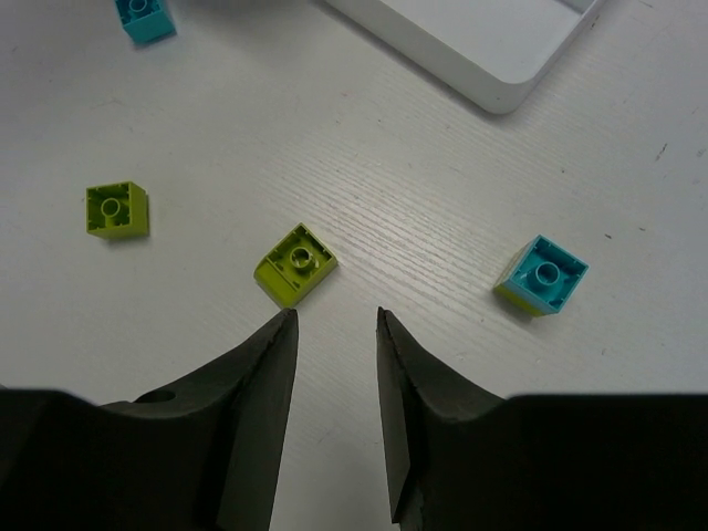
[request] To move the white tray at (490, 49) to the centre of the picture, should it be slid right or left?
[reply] left
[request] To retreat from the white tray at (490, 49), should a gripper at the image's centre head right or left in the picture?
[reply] left
